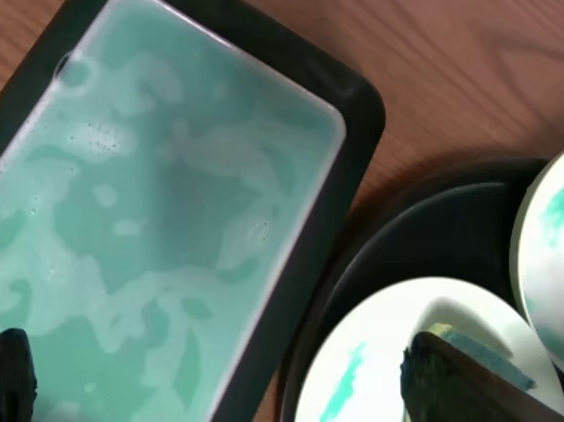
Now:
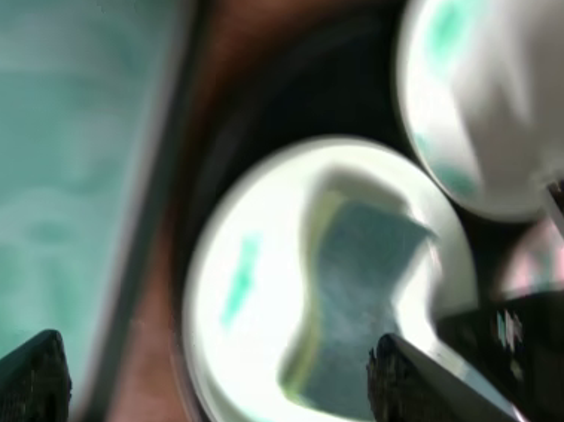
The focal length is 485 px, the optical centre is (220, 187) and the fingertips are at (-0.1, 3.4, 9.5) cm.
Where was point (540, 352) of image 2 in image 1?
out of view
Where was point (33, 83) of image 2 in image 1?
[211, 183]
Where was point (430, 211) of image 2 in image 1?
[530, 367]
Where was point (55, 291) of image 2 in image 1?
[185, 359]
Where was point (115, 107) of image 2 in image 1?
[269, 215]
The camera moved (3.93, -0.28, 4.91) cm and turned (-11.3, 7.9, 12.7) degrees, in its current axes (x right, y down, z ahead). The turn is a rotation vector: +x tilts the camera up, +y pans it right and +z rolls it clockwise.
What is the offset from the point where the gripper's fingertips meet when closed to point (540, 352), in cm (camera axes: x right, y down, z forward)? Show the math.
Match in image 1: out of view, so can't triangulate
Depth by eye ≈ 22.8 cm
Right of the camera ≈ 15.3 cm
Down from the camera ≈ 7.9 cm
From the fingertips = (right, down, depth) − fingertips = (15.3, 7.9, 22.8) − (-0.1, 3.4, 9.5) = (15.4, 4.5, 13.3) cm
Between the fingers? no
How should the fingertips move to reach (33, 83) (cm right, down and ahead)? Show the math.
Match in image 1: (211, 183)
Lens distortion: small
Corrected for the turn = (211, 183) rotated by (11.3, -7.9, -12.7) degrees = (131, 96)
Shift in x = 131 − 33 = 98 px
Pixels from centre = 131 − 220 = -89 px
Depth = (focal length × move right − pixels from centre × move ahead) / shift = (485 × 3.93 − (-89) × 4.91) / 98 = (1906.05 − (-436.99)) / 98 = 2343.04 / 98 = 23.9 cm
Right of the camera = (x − centre x) × depth / focal length = (33 − 220) × 23.9 / 485 = -9.2 cm
Down from the camera = (y − centre y) × depth / focal length = (83 − 187) × 23.9 / 485 = -5.1 cm
From the fingertips = (right, down, depth) − fingertips = (-9.2, -5.1, 23.9) − (-0.1, 3.4, 9.5) = (-9.1, -8.5, 14.4) cm
Between the fingers? no
